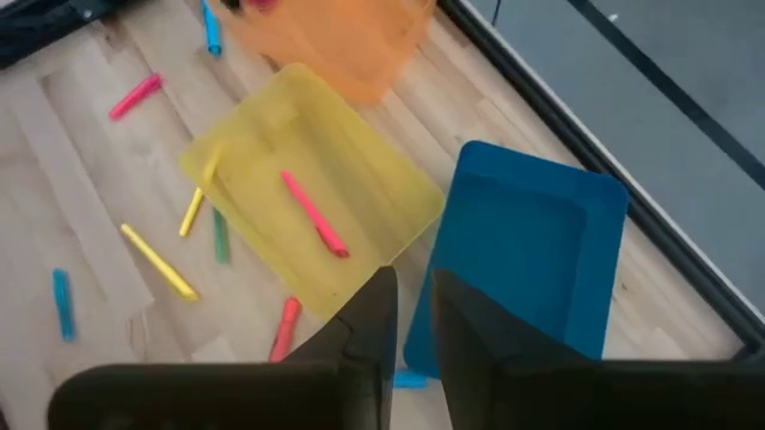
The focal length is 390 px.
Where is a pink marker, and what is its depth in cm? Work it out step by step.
Pixel: (332, 243)
Opposite edges: (281, 172), (344, 257)
Size in pixels = √((344 - 281)² + (257 - 172)²) = 106 px
Physical size ≈ 13.7 cm
Distance = focal length · physical size / size in pixels = 390 · 13.7 / 106 = 50.4 cm
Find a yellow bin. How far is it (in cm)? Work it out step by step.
Pixel: (293, 130)
Opposite edges: (249, 241), (372, 128)
Size in pixels = √((372 - 249)² + (241 - 128)²) = 167 px
Physical size ≈ 20.3 cm
Distance = focal length · physical size / size in pixels = 390 · 20.3 / 167 = 47.4 cm
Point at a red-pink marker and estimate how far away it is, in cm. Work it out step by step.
Pixel: (150, 85)
Opposite edges: (110, 115), (161, 77)
Size in pixels = √((161 - 110)² + (115 - 77)²) = 64 px
Physical size ≈ 8.4 cm
Distance = focal length · physical size / size in pixels = 390 · 8.4 / 64 = 51.2 cm
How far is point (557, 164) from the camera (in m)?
0.43
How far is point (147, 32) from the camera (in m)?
0.56
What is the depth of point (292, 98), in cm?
50.5
